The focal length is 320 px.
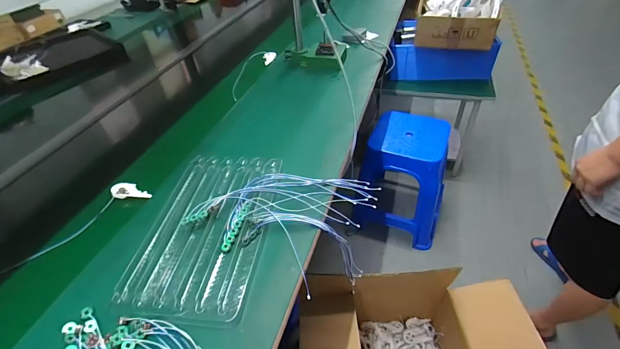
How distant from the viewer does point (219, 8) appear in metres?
1.934

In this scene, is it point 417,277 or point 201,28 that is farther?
point 201,28

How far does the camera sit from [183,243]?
59.9 centimetres

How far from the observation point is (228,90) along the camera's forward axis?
3.405ft

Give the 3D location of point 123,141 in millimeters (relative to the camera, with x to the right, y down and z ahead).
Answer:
(-1126, -200, 1920)

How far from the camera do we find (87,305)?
51.8 centimetres

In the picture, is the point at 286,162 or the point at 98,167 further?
the point at 98,167

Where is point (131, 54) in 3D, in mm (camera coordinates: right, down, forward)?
(-1067, -721, 1901)

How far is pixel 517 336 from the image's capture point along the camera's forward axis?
82.4 centimetres

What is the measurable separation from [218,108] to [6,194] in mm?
1108

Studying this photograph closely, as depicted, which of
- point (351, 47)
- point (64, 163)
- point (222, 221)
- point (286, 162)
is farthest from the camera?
point (64, 163)

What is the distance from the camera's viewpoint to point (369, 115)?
124.0 centimetres

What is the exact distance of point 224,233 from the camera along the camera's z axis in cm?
60.8

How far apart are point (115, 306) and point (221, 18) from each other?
188.7 cm

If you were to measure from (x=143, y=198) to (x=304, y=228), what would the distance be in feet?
1.246

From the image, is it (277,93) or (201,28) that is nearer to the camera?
(277,93)

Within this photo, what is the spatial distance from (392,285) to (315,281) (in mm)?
286

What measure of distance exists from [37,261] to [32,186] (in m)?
1.159

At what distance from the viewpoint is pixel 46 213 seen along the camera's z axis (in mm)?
1505

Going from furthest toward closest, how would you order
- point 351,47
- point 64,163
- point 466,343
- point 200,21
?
point 200,21, point 64,163, point 351,47, point 466,343

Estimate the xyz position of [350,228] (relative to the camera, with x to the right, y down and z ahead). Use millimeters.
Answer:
(186, 249, 1475)

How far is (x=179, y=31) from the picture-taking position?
183.5 cm

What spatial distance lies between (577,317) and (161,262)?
1.251 metres
